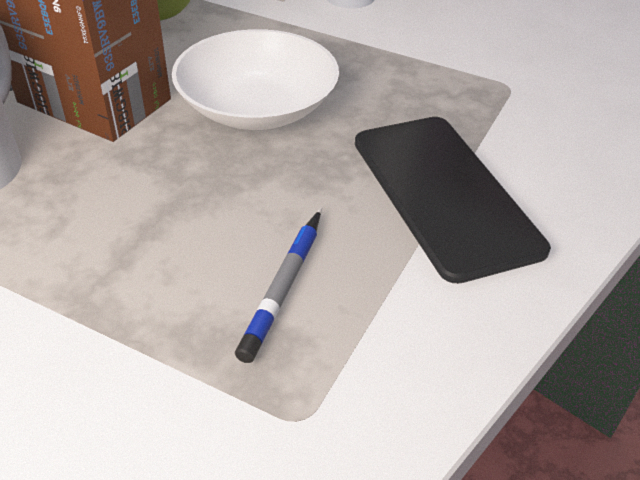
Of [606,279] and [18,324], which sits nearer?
[18,324]

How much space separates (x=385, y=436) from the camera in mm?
354

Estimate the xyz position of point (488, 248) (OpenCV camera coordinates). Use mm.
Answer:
(101, 5, 437)

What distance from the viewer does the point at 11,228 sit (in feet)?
1.484

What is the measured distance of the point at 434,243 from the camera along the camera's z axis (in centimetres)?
43.9

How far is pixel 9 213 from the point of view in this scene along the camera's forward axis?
1.516 feet

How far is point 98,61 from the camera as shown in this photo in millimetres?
474

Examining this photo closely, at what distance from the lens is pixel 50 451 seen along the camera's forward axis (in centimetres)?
34.4

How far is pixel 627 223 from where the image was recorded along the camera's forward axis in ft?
1.537

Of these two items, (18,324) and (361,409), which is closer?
(361,409)

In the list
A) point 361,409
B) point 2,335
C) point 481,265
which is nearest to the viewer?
point 361,409

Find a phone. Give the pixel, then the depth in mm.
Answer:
[450,200], 468 mm

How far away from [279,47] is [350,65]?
0.206ft

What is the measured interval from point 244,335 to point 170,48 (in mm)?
324

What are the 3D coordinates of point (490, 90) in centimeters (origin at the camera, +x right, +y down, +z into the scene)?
(13.5, -11.9, 57.7)

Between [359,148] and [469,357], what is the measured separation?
0.183 m

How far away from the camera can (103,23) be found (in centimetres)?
46.5

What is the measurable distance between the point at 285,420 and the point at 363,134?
233 mm
